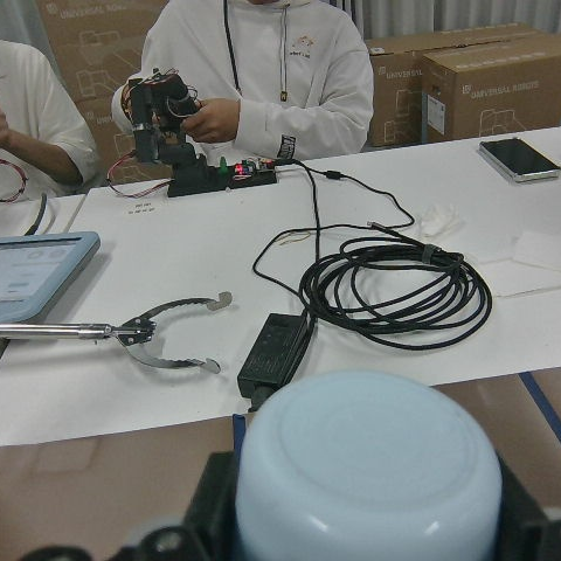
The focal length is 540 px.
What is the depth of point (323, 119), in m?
1.18
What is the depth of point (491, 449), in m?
0.12
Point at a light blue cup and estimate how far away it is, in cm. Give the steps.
Position in the image: (365, 466)
Edge pixels: (241, 466), (498, 466)
Size in the image = 498 - 241 = 257 px
Actual size ≈ 5.6 cm
Distance from the camera = focal length · actual size / size in the image = 540 · 5.6 / 257 = 11.8 cm
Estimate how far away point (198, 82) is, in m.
1.22
